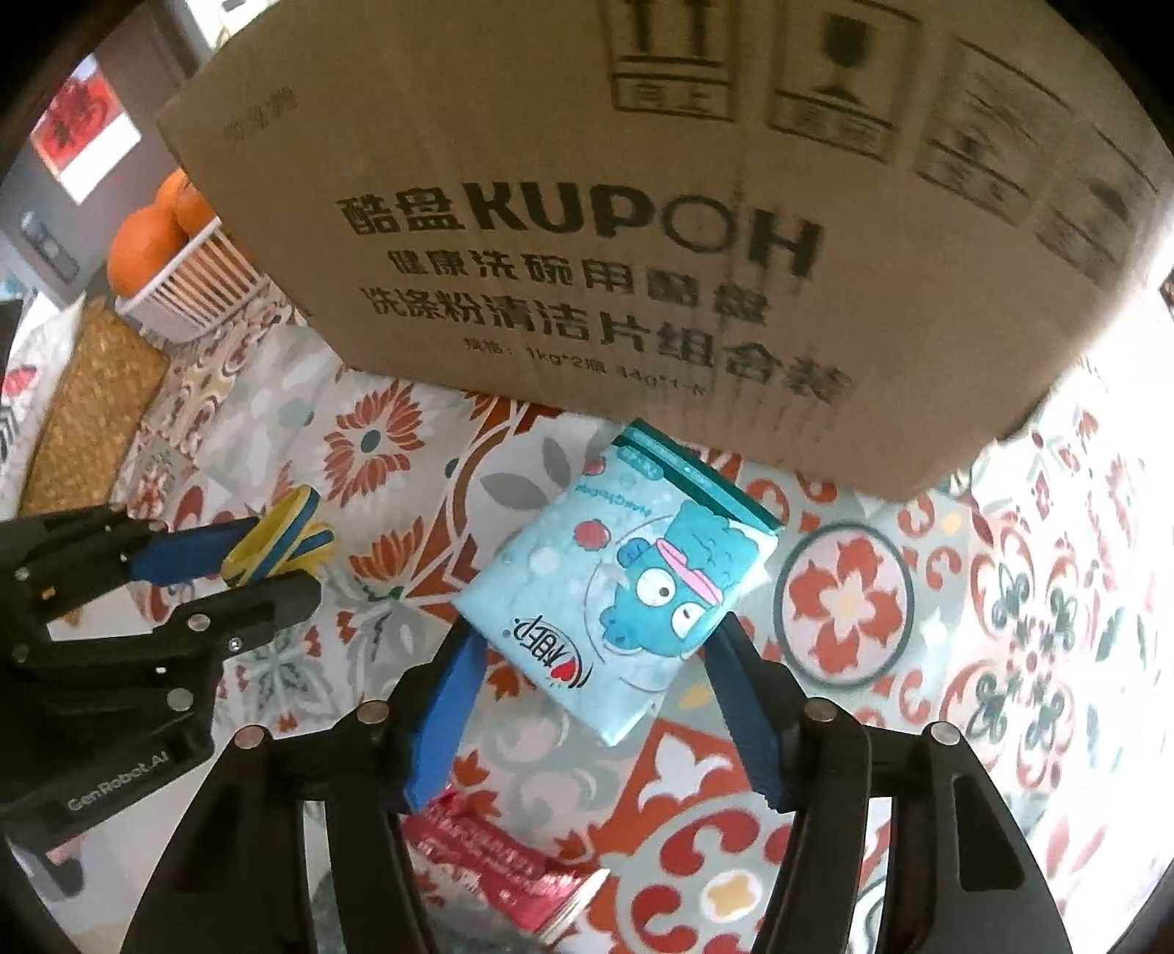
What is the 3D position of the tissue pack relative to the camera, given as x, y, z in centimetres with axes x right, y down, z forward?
(0.6, 1.7, 9.6)
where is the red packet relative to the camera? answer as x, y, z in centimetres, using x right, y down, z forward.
(-2.4, 9.8, 9.5)
